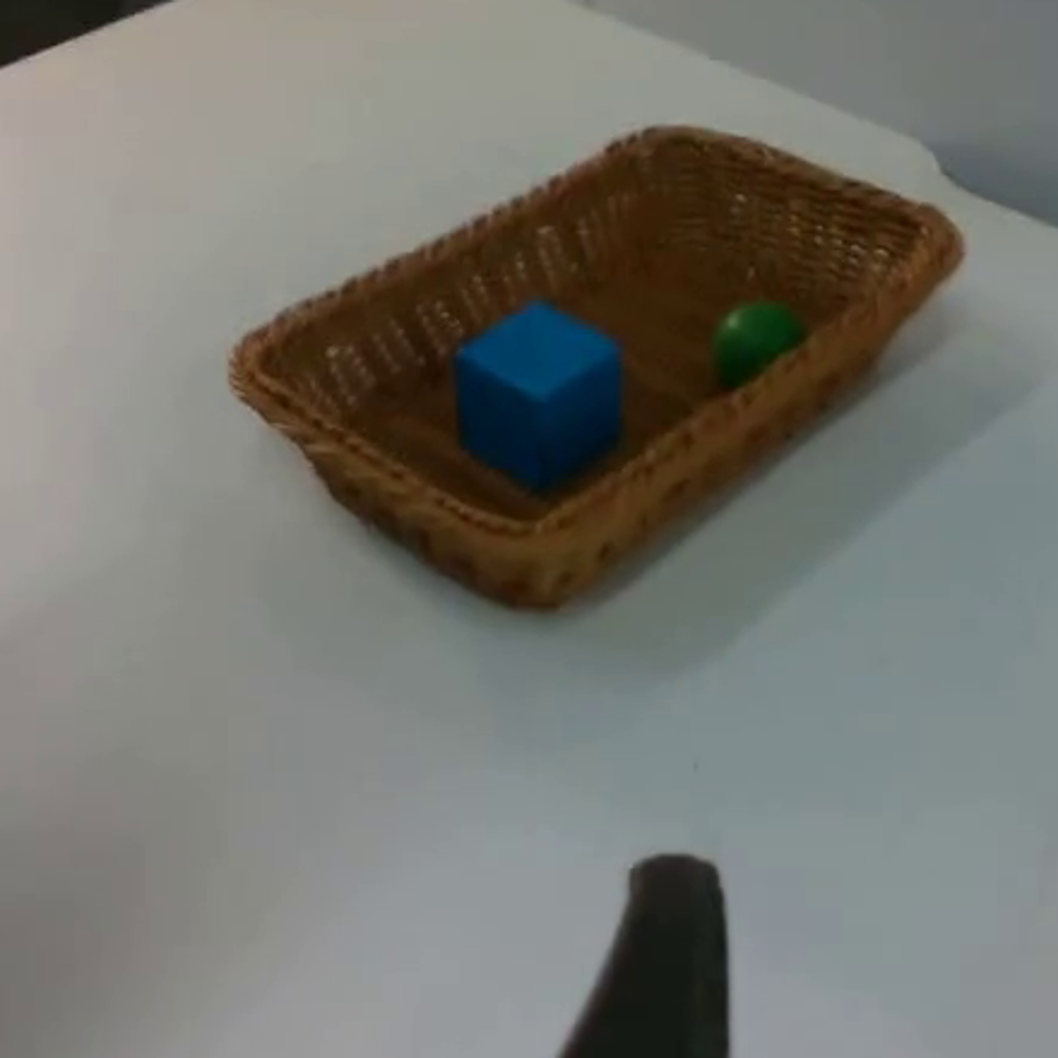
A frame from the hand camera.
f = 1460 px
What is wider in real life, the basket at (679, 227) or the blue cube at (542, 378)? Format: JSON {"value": "basket"}
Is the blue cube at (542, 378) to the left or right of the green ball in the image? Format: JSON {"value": "left"}
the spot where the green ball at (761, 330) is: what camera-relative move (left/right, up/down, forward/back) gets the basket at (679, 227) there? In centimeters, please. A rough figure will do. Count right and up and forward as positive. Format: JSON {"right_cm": 3, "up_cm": -7, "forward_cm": -11}
